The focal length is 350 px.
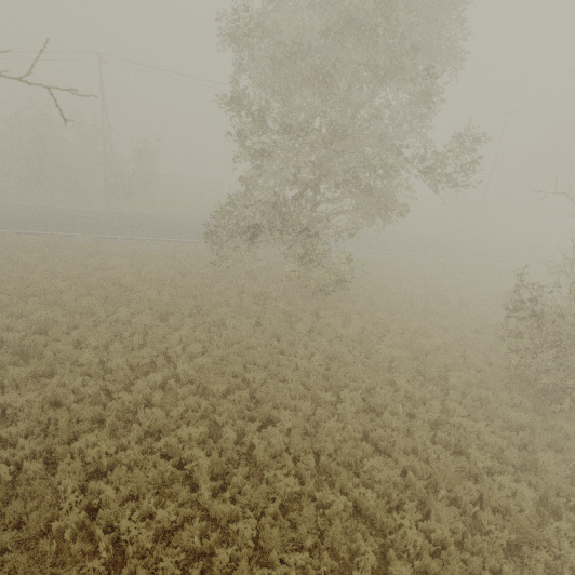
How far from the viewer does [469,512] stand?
786 cm

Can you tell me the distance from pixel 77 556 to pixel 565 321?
1248 cm

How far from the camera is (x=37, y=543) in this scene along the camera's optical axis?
20.4ft

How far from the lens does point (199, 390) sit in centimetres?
1026

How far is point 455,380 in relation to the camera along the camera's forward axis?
1155cm

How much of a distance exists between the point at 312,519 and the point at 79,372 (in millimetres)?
7566

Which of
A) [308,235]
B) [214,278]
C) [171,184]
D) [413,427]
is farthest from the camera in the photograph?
[171,184]

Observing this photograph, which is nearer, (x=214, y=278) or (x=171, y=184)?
(x=214, y=278)

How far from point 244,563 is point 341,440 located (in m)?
3.83

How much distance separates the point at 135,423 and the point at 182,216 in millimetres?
21572

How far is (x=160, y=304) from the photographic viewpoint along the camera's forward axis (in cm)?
1377

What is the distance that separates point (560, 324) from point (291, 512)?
9.16m

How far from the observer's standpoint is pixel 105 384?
9828 mm

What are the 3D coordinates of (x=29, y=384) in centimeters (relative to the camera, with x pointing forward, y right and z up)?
(909, -695, -259)

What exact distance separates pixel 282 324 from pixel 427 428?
590 cm

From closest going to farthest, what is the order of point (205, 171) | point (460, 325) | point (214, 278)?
point (460, 325) < point (214, 278) < point (205, 171)

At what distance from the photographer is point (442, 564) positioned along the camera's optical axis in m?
6.95

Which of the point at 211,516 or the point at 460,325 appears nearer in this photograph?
the point at 211,516

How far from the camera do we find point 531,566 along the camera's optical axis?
6709mm

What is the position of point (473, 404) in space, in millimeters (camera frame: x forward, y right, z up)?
(10960, 5657, -3556)

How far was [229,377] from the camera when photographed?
10604mm

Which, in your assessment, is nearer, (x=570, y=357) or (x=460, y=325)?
(x=570, y=357)
